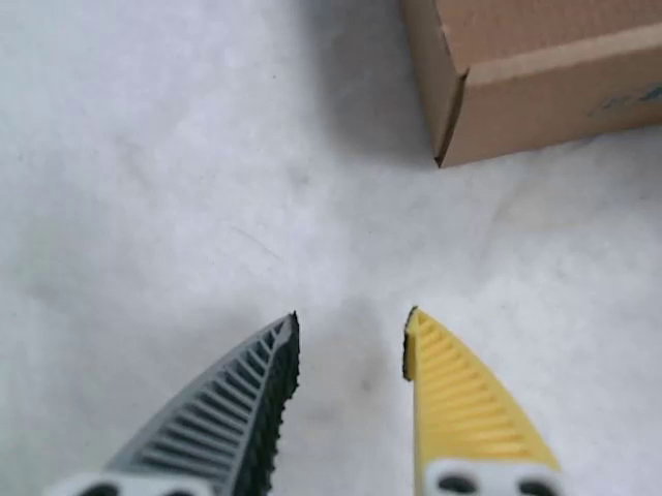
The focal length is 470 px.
Q: What's the depth of the box seen at (x=538, y=93) in this frame? Report lengths in cm. Answer in JSON.
A: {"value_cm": 13.5}
Q: What's the depth of the spot at (x=186, y=79) in this frame? Report lengths in cm. Answer in JSON.
A: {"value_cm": 20.5}
Q: distance from camera to the spot at (x=410, y=127)? Report lengths in cm. Answer in JSON.
A: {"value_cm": 19.1}
Q: What's the camera's distance to the spot at (x=304, y=155)? Report lengths in cm. Answer in JSON.
A: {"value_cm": 19.6}
Q: Let me know the depth of the spot at (x=615, y=240). Report lengths in cm. Answer in JSON.
A: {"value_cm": 17.6}
Q: The spot at (x=319, y=413) — depth? Report lengths in cm. Answer in JSON.
A: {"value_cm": 18.2}
